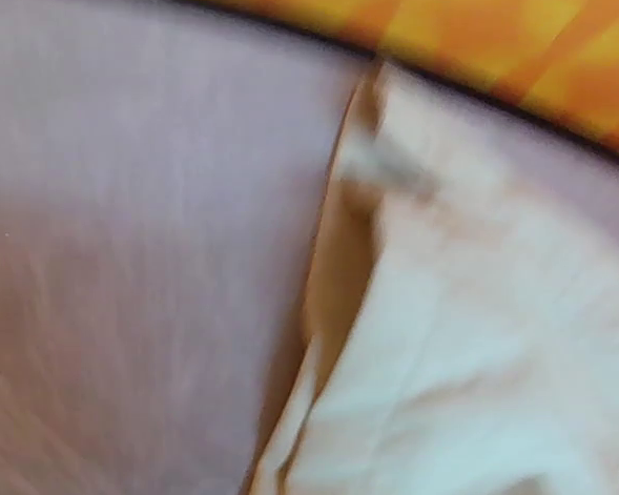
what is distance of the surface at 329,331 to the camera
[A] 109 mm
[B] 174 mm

[B]

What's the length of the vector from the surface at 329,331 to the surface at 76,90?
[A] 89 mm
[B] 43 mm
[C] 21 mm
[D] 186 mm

[A]

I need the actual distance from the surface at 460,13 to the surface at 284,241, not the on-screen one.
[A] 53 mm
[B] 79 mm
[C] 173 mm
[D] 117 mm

[D]

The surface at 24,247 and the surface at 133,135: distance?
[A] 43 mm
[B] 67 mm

[A]

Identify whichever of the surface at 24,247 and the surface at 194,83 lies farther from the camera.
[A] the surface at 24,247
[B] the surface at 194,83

[B]

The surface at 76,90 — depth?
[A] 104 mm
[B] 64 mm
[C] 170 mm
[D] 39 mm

[C]

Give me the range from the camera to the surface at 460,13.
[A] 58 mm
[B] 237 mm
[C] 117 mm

[B]

